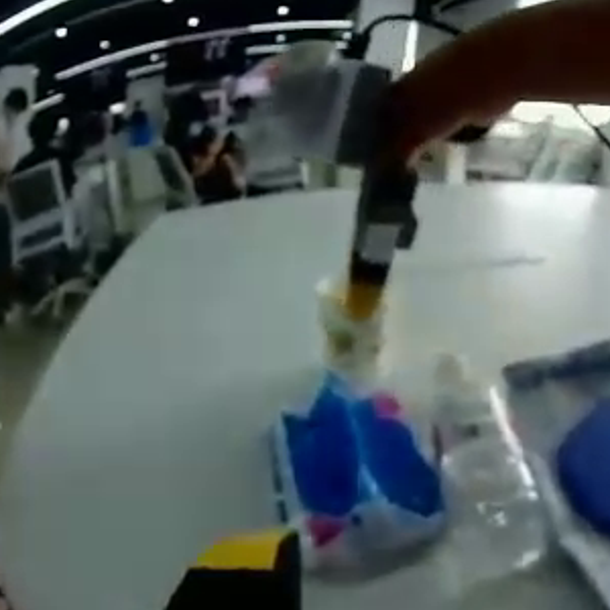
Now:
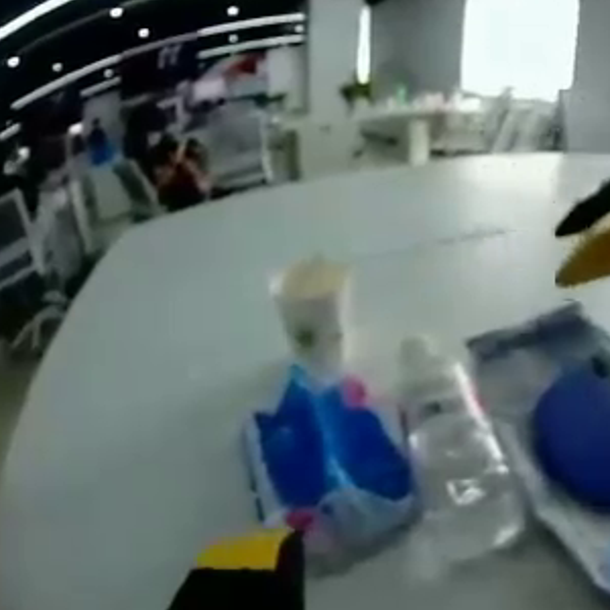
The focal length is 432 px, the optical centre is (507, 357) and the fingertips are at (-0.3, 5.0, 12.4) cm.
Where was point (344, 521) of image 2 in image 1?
[371, 533]
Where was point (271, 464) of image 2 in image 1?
[297, 468]
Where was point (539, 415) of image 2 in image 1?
[569, 446]
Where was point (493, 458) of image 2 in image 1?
[523, 484]
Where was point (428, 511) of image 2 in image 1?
[455, 530]
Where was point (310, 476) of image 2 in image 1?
[339, 485]
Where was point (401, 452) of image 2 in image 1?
[432, 470]
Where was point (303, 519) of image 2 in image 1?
[330, 527]
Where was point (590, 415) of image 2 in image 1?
out of view
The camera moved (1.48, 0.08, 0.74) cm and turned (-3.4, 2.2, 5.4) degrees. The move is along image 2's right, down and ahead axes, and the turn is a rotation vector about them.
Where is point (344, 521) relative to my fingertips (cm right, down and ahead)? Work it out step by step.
Match in image 1: (371, 533)
Lens distortion: too large to triangulate
Estimated depth ≈ 21.3 cm
Right of the camera ≈ -9.0 cm
Down from the camera ≈ 9.0 cm
From the fingertips = (right, down, depth) - fingertips = (-9.0, 9.0, 21.3) - (-0.3, 5.0, 12.4) = (-8.7, 4.0, 8.9) cm
Between the fingers? no
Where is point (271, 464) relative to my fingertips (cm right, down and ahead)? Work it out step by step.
Match in image 1: (297, 468)
Lens distortion: too large to triangulate
Estimated depth ≈ 25.5 cm
Right of the camera ≈ -16.0 cm
Down from the camera ≈ 7.3 cm
From the fingertips = (right, down, depth) - fingertips = (-16.0, 7.3, 25.5) - (-0.3, 5.0, 12.4) = (-15.7, 2.3, 13.1) cm
Between the fingers? no
